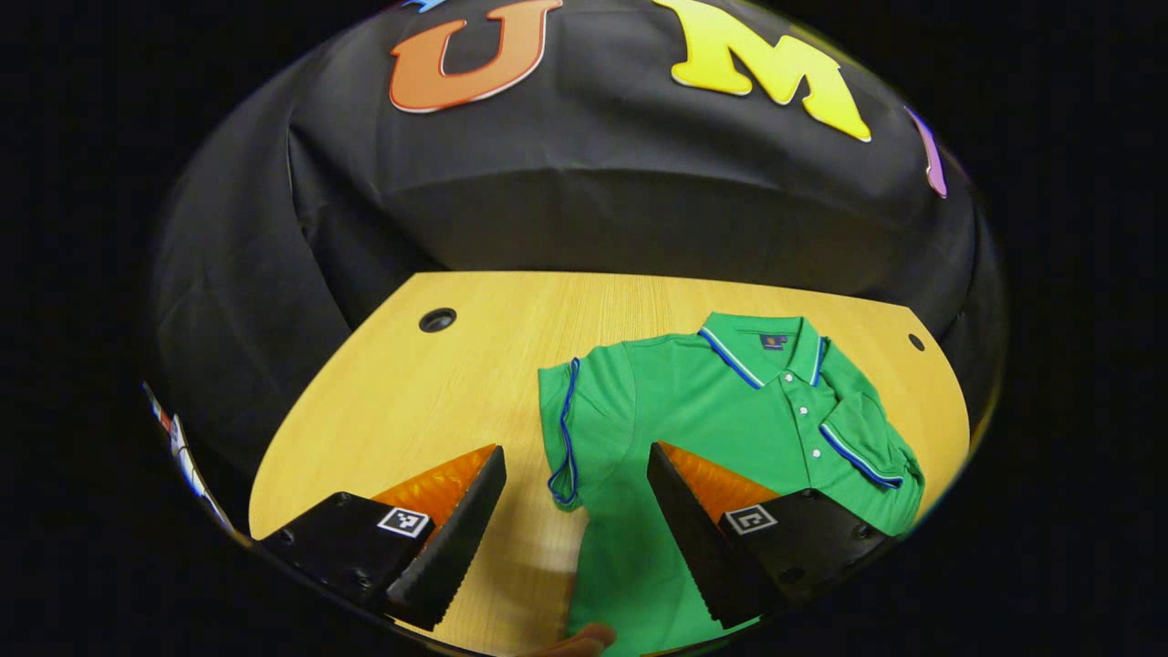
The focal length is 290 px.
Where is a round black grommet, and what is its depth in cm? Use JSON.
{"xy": [440, 318], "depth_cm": 34.3}
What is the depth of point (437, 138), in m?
0.28
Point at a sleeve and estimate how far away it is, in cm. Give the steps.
Location: (586, 386)
Edge pixels: (542, 432), (634, 422)
Apparent size = sqrt((634 - 542)**2 + (432 - 422)**2) = 93 px
Physical size ~ 7.4 cm
Depth = focal length * physical size / apparent size = 290 * 7.4 / 93 = 23.1 cm
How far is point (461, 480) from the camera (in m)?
0.10
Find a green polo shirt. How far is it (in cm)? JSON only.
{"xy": [748, 391], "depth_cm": 24.0}
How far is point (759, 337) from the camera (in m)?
0.29
